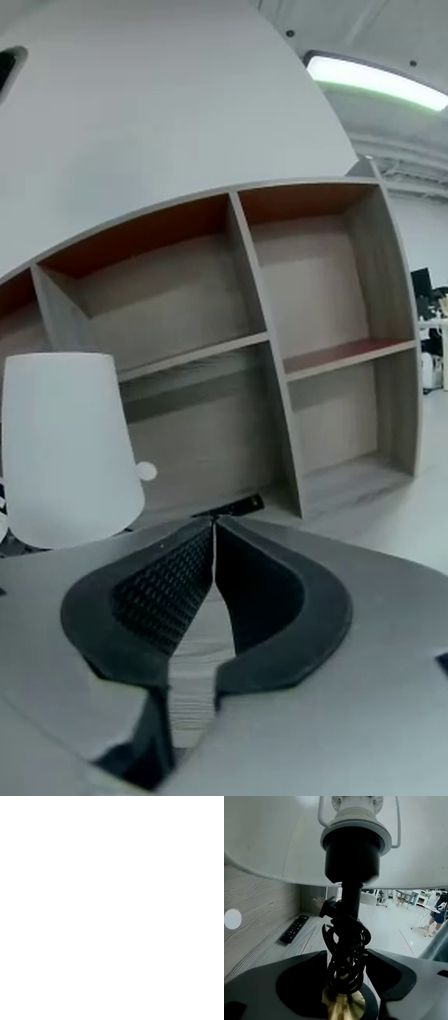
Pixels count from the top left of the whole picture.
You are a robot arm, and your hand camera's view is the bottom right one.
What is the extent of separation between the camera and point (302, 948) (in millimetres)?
248

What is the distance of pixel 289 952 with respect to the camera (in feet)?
0.740

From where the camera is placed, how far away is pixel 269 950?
0.690 ft

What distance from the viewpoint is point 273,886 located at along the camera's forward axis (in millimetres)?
252

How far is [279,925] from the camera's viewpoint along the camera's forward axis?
0.308 metres

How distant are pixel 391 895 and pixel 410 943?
3.297 m

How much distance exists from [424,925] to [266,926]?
12.371ft

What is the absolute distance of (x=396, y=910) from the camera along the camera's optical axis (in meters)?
3.015

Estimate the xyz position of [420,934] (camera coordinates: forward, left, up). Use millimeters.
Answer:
(1704, -2299, -737)

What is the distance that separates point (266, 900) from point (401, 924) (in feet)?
9.412

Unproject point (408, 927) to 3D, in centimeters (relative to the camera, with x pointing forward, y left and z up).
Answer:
(200.0, -210.3, -56.0)

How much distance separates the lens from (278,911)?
0.969 feet

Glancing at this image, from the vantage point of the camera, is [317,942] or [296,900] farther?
[296,900]

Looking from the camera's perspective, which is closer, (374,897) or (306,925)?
(306,925)

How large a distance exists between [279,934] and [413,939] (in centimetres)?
245.4

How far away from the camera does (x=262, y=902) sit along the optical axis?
0.225m

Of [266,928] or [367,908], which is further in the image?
[367,908]
